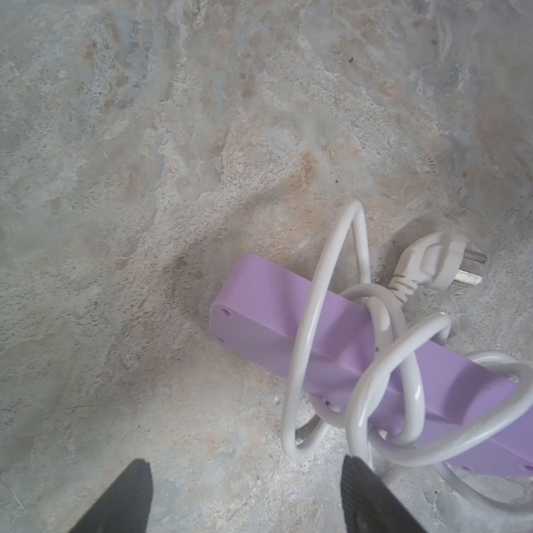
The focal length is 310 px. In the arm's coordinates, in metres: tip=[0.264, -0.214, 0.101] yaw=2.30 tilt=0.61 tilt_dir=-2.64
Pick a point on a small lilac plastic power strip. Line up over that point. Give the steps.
Small lilac plastic power strip: pixel (257, 307)
Going straight down, the gripper lands at: (227, 402)
Error right in the picture ≈ 0.009 m
Error up in the picture ≈ 0.048 m
Picture right, in the arm's axes = (cos(yaw), sin(yaw)) = (cos(2.30), sin(2.30)) = (-0.666, 0.746)
Picture up, in the arm's axes = (-sin(yaw), cos(yaw)) = (-0.746, -0.666)
Move = error right × picture right + error up × picture up = 0.009 × (-0.666, 0.746) + 0.048 × (-0.746, -0.666) = (-0.042, -0.025) m
New position = tip + move = (0.264, -0.214) + (-0.042, -0.025) = (0.222, -0.239) m
Length of the move = √((-0.042)² + (-0.025)²) = 0.049 m
Lined up before the move (within 0.02 m)? 0.049 ≥ 0.02, so no
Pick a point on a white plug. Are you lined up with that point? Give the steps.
White plug: pixel (430, 261)
Going straight down, the gripper lands at: (227, 402)
Error right in the picture ≈ 0.131 m
Error up in the picture ≈ 0.080 m
Picture right, in the arm's axes = (cos(yaw), sin(yaw)) = (cos(2.30), sin(2.30)) = (-0.666, 0.746)
Picture up, in the arm's axes = (-sin(yaw), cos(yaw)) = (-0.746, -0.666)
Move = error right × picture right + error up × picture up = 0.131 × (-0.666, 0.746) + 0.080 × (-0.746, -0.666) = (-0.147, 0.044) m
New position = tip + move = (0.264, -0.214) + (-0.147, 0.044) = (0.117, -0.170) m
Length of the move = √((-0.147)² + 0.044²) = 0.153 m
Lined up (within 0.02 m)? 0.153 ≥ 0.02, so no
